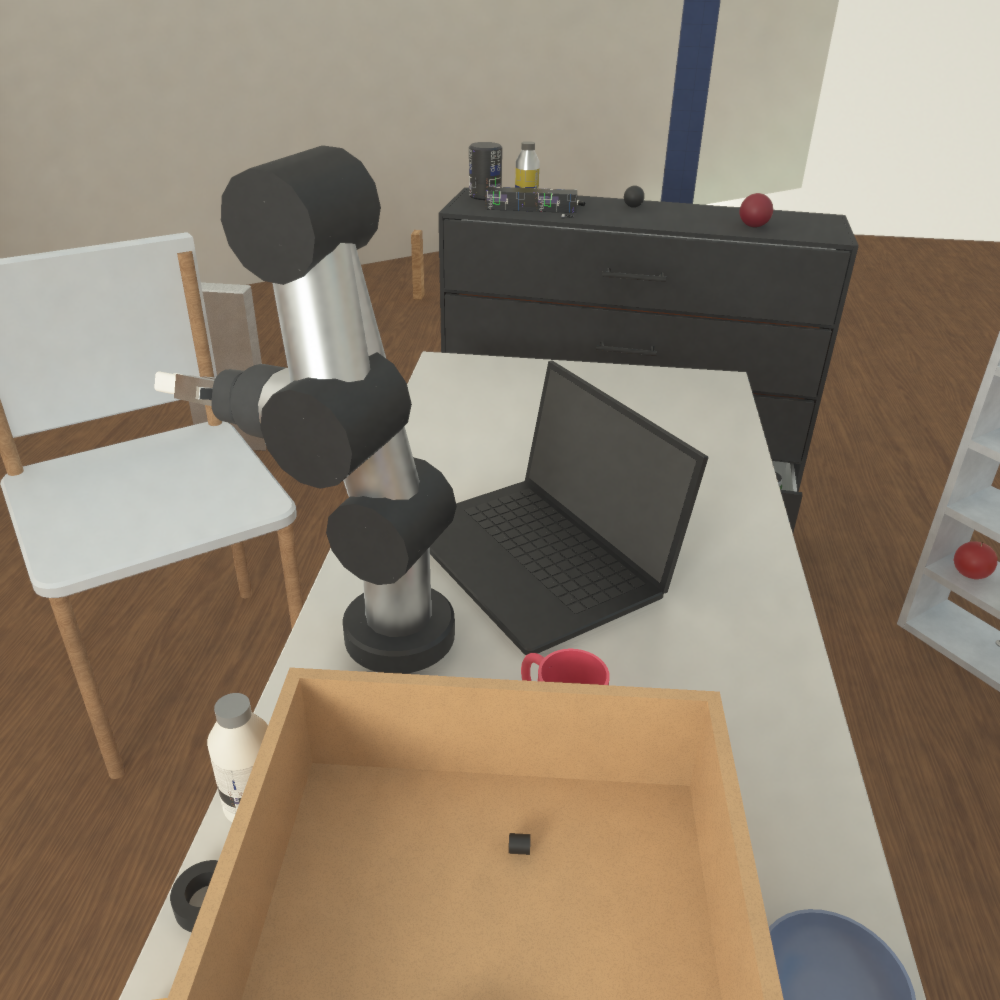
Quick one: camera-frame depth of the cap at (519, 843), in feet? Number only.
2.6

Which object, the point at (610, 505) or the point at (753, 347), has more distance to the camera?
point at (753, 347)

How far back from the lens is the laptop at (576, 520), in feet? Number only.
4.0

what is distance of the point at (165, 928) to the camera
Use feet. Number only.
2.4

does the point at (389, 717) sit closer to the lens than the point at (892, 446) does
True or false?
True.

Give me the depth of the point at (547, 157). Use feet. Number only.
14.4

